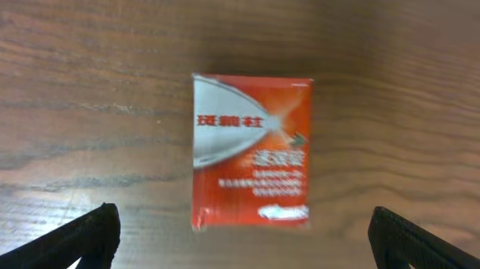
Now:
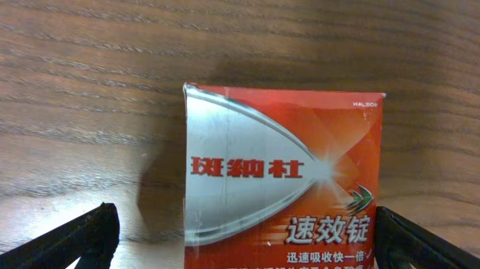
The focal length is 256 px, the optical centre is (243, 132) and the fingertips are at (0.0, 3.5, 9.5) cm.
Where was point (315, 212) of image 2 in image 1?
[270, 147]
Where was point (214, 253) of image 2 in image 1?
[211, 171]
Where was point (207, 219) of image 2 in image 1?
[207, 151]
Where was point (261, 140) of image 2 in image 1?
[238, 105]
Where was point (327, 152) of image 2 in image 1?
[277, 113]
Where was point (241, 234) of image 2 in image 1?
[227, 160]
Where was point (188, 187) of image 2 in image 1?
[195, 133]
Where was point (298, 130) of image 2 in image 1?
[261, 100]
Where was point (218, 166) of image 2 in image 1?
[213, 120]
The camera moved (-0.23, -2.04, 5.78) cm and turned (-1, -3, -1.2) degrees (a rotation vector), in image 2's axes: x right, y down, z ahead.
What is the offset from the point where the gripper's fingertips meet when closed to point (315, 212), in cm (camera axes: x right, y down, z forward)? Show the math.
In image 1: (270, 147)
Lens distortion: small
With the camera's turn undone = (270, 147) rotated by (1, 3, 1.2) degrees = (283, 143)
Parallax in y = 143 - 212 = -69 px
Pixels from centre = 143 - 132 = 11 px
Depth = (focal length × move down - pixels from centre × move ahead) / parallax = (256 × (-2.04) - 11 × 5.78) / (-69) = (-522.24 - 63.58) / (-69) = -585.82 / (-69) = 8.5 cm
Right of the camera = (x - centre x) × depth / focal length = (315 - 243) × 8.5 / 256 = 2.4 cm
Down from the camera = (y - centre y) × depth / focal length = (212 - 132) × 8.5 / 256 = 2.7 cm
From the fingertips = (right, down, depth) - fingertips = (2.4, 2.7, 8.5) - (0.0, 3.5, 9.5) = (2.4, -0.8, -1.0) cm
Between the fingers? maybe
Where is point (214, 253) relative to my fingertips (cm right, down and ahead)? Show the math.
In image 1: (211, 171)
Lens distortion: small
With the camera's turn undone = (211, 171) rotated by (1, 3, 1.2) degrees = (224, 166)
Parallax in y = 166 - 253 = -87 px
Pixels from centre = 166 - 132 = 34 px
Depth = (focal length × move down - pixels from centre × move ahead) / parallax = (256 × (-2.04) - 34 × 5.78) / (-87) = (-522.24 - 196.52) / (-87) = -718.76 / (-87) = 8.3 cm
Right of the camera = (x - centre x) × depth / focal length = (214 - 243) × 8.3 / 256 = -0.9 cm
Down from the camera = (y - centre y) × depth / focal length = (253 - 132) × 8.3 / 256 = 3.9 cm
From the fingertips = (right, down, depth) - fingertips = (-0.9, 3.9, 8.3) - (0.0, 3.5, 9.5) = (-0.9, 0.4, -1.2) cm
Between the fingers? yes
